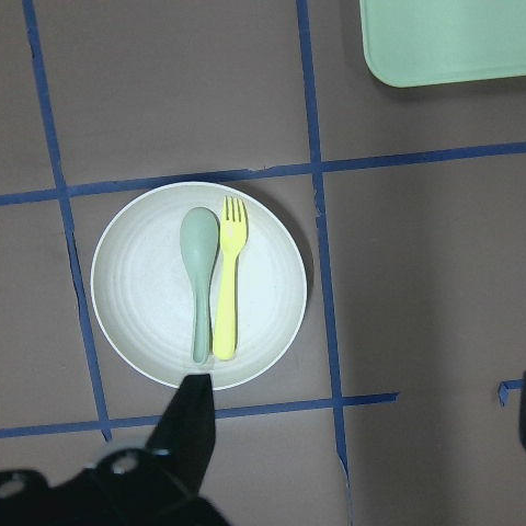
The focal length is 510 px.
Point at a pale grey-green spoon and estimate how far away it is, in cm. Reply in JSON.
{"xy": [199, 235], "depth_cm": 48.4}
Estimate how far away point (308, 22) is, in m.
0.464
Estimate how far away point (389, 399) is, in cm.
53.4
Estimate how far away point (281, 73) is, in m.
0.472
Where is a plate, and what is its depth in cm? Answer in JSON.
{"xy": [140, 287], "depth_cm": 50.5}
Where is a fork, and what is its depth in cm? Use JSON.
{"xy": [233, 221], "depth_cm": 48.2}
